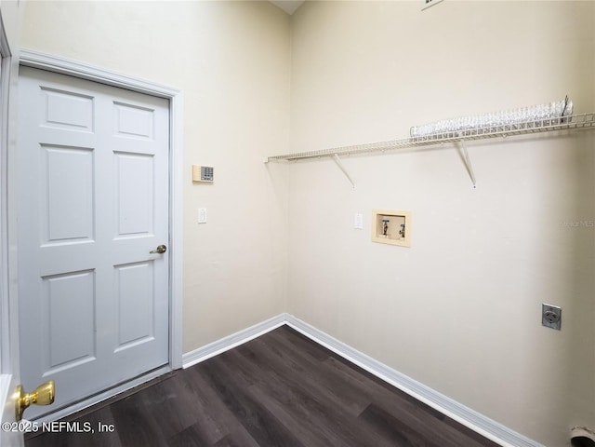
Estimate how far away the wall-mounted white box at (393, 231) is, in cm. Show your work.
Edges: (372, 229), (410, 229)
Physical span: about 28.6 cm
Span in pixels = 410 - 372 = 38 px
Focal length: about 260 px
Distance = focal length * physical span / span in pixels = 260 * 28.6 / 38 = 195.7 cm
